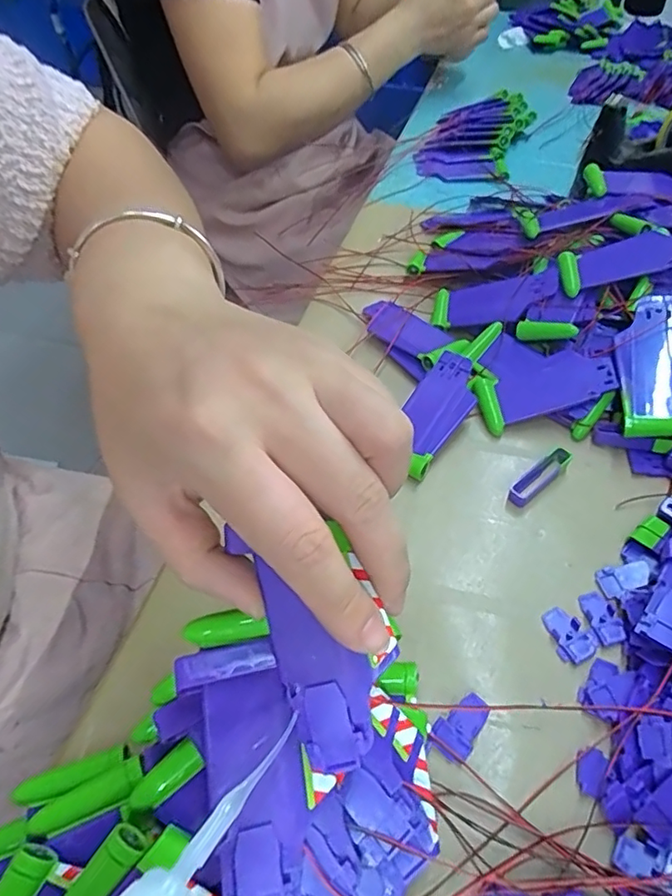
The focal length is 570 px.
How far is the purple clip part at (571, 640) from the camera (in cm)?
26.5
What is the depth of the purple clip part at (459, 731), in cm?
23.7
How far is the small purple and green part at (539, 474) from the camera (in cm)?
32.2
